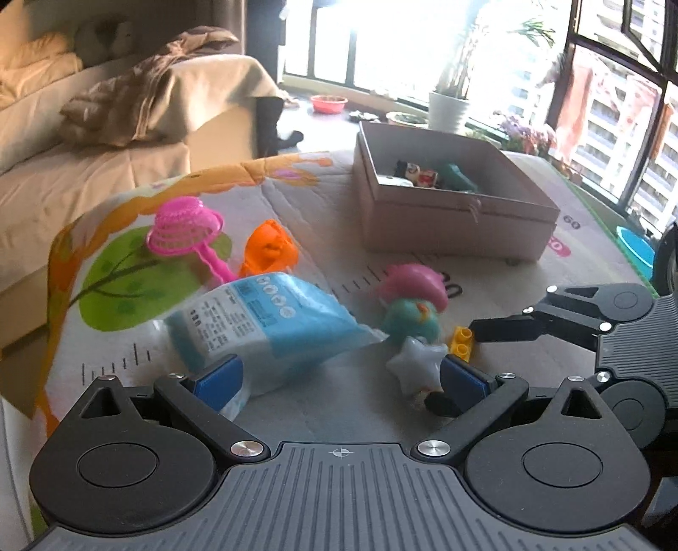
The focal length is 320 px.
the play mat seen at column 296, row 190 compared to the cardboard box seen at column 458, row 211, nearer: The cardboard box
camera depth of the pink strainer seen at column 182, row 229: 10.4 inches
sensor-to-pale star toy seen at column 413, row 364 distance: 7.2 inches
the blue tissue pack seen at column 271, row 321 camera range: 6.5 inches
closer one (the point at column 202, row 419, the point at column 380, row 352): The point at column 202, row 419
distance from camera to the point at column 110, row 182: 24.8 inches
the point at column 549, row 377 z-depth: 7.8 inches
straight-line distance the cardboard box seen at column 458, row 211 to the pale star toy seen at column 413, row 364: 5.7 inches
